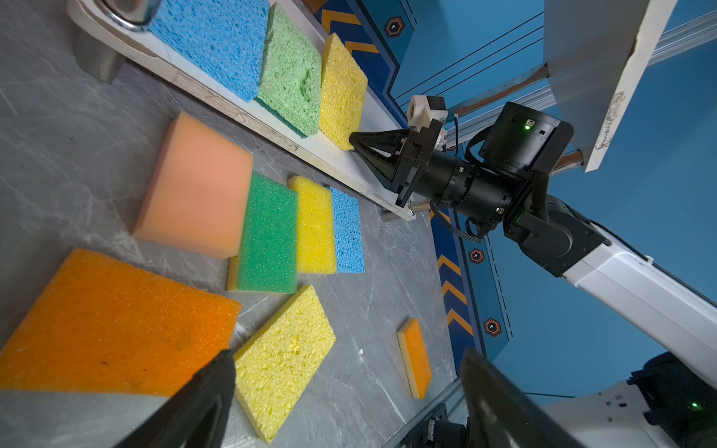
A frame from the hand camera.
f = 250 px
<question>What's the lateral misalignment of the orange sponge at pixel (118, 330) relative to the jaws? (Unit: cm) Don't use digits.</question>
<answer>fourteen centimetres left</answer>
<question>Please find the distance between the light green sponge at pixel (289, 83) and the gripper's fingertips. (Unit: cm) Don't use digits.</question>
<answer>twenty-four centimetres</answer>
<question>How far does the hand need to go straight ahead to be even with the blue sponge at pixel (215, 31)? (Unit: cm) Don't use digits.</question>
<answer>seventeen centimetres</answer>
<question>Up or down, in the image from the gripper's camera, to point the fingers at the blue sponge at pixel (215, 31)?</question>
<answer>up</answer>
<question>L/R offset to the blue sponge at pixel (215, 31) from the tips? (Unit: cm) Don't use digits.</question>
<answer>ten centimetres left</answer>
